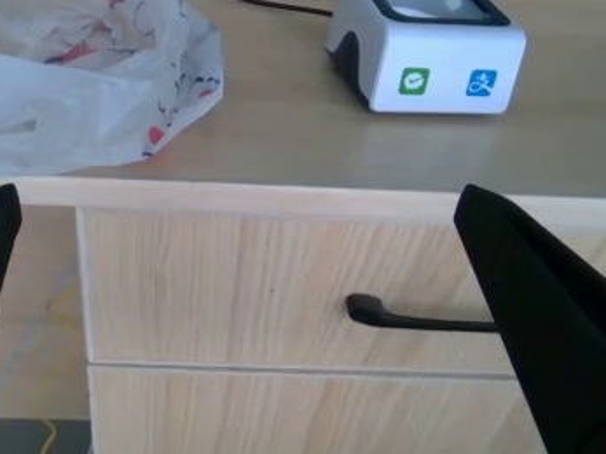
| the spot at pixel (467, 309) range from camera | 0.37 m |
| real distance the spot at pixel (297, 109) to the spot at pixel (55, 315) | 0.74 m |
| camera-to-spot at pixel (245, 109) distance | 0.36 m |
